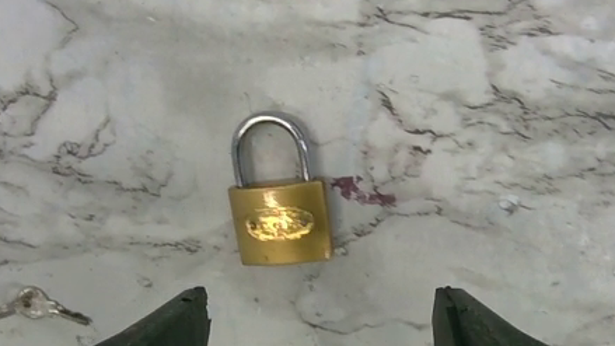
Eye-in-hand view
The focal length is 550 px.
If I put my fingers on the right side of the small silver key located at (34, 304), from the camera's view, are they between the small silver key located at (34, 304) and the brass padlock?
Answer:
yes
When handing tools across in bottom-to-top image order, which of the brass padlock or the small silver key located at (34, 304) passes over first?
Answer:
the small silver key
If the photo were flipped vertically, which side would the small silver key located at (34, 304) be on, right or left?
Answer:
left
